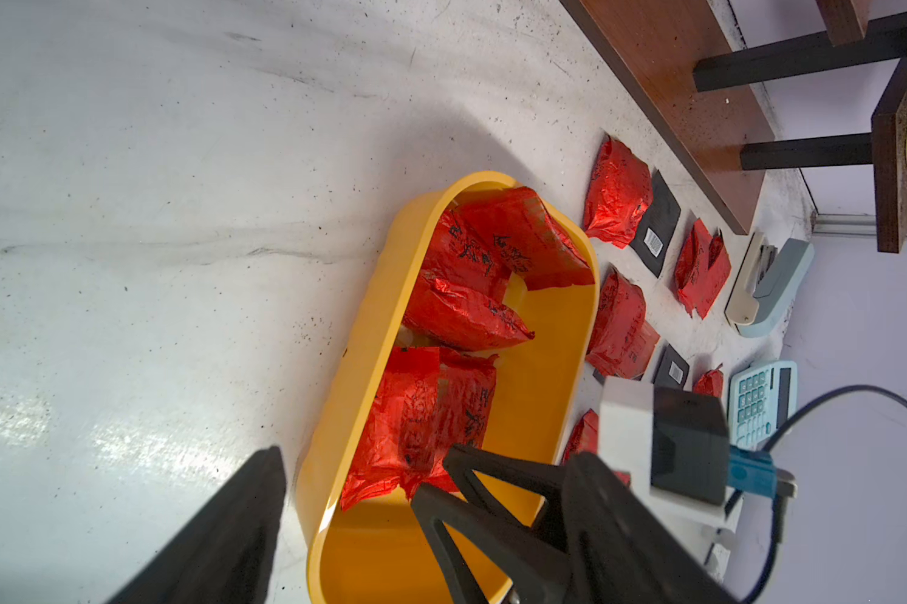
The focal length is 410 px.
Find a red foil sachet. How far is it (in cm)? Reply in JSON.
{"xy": [619, 198], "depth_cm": 37.6}
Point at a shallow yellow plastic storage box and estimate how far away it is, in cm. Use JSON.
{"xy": [372, 567], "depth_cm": 25.2}
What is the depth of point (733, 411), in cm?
61.0
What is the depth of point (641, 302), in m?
0.417
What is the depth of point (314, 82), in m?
0.241
